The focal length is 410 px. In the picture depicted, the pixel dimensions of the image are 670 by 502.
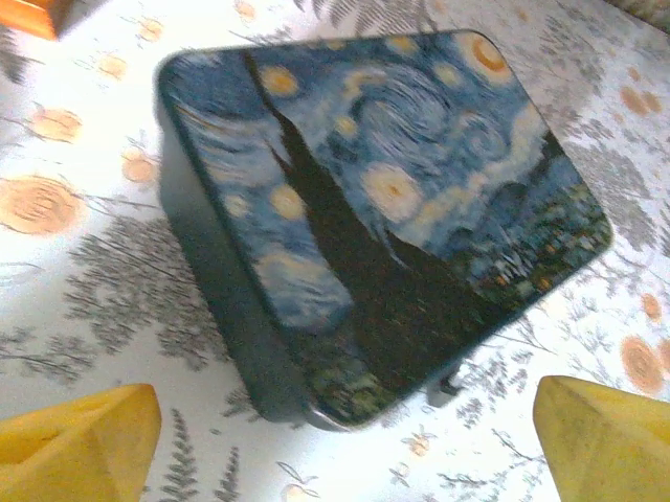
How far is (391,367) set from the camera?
119 millimetres

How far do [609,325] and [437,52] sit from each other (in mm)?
226

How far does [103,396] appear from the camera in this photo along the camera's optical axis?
0.08 m

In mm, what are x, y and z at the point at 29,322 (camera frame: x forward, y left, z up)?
(150, 115, -26)

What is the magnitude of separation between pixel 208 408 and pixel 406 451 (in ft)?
0.31

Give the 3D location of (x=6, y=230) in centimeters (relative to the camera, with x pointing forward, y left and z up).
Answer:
(15.7, 12.9, 0.8)

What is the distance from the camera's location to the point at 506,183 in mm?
173

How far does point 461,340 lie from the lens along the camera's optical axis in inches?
5.25

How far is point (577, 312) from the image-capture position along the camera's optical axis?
0.28m

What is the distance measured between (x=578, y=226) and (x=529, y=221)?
3.1 cm

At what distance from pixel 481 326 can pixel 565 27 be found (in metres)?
0.45

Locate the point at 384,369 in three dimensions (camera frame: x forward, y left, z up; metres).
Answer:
(0.118, -0.013, -0.034)

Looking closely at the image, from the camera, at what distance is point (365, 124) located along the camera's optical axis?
0.497ft

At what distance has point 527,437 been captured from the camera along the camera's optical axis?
0.724 feet

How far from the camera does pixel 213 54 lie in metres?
0.14

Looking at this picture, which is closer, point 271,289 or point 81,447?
point 81,447

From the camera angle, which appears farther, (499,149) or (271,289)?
(499,149)

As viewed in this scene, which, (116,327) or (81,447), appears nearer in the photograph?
(81,447)

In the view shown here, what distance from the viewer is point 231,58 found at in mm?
138

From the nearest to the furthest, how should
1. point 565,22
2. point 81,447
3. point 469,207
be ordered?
point 81,447
point 469,207
point 565,22

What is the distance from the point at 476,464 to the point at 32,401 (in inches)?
7.65

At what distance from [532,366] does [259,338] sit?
0.18 m

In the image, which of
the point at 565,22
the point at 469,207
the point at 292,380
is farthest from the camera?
the point at 565,22
